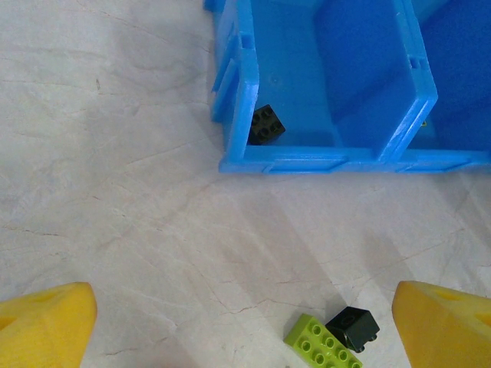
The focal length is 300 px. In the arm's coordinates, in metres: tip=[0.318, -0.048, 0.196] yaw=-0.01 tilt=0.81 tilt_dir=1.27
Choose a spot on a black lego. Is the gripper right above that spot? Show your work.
Black lego: at (264, 125)
Spot straight below the gripper: (181, 288)
Offset right in the picture ≈ 0.068 m
Offset up in the picture ≈ 0.150 m
Picture right, in the arm's axes = (cos(yaw), sin(yaw)) = (cos(-0.01), sin(-0.01)) = (1.000, -0.010)
Picture up, in the arm's axes = (-sin(yaw), cos(yaw)) = (0.010, 1.000)
Move = offset right * picture right + offset up * picture up = 0.068 * (1.000, -0.010) + 0.150 * (0.010, 1.000) = (0.070, 0.149) m
Goal = tip + move = (0.318, -0.048) + (0.070, 0.149) = (0.388, 0.101) m
Length of the move = sqrt(0.070^2 + 0.149^2) = 0.165 m
Lined up (within 0.02 m)? 0.165 >= 0.02, so no
